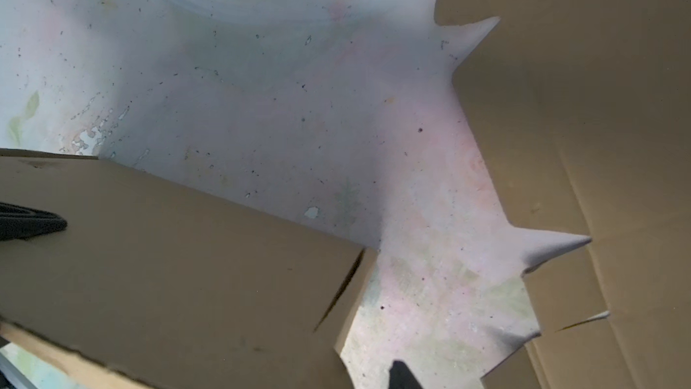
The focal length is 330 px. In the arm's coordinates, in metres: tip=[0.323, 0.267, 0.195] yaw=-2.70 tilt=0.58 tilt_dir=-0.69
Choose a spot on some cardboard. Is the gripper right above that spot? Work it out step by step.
Cardboard: pixel (614, 87)
Going straight down, the gripper lands at: (366, 267)
Gap right in the image ≈ 0.169 m
Gap up in the image ≈ 0.120 m
Image right, in the arm's axes = (cos(yaw), sin(yaw)) = (cos(-2.70), sin(-2.70)) = (-0.904, -0.427)
Image up, in the arm's axes = (-sin(yaw), cos(yaw)) = (0.427, -0.904)
Move = gap right × image right + gap up × image up = 0.169 × (-0.904, -0.427) + 0.120 × (0.427, -0.904) = (-0.102, -0.181) m
Goal = tip + move = (0.323, 0.267) + (-0.102, -0.181) = (0.221, 0.086) m
Length of the move = √((-0.102)² + (-0.181)²) = 0.208 m
Lined up (within 0.02 m)? 0.208 ≥ 0.02, so no
